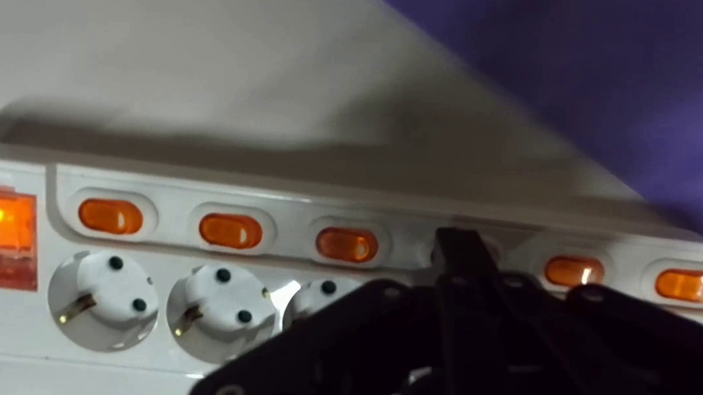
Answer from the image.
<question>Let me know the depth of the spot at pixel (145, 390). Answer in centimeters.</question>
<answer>Around 22.7 centimetres</answer>
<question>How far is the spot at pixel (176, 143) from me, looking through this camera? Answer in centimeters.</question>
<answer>Around 20.7 centimetres</answer>
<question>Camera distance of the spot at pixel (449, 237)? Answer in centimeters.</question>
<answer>Around 15.8 centimetres</answer>
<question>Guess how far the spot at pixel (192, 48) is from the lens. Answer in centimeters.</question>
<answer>Around 20.0 centimetres</answer>
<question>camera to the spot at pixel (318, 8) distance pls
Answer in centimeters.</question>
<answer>Around 19.7 centimetres</answer>
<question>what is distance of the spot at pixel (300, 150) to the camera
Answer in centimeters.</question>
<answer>Around 20.6 centimetres</answer>
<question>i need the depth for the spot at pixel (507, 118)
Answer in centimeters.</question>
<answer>Around 20.3 centimetres</answer>
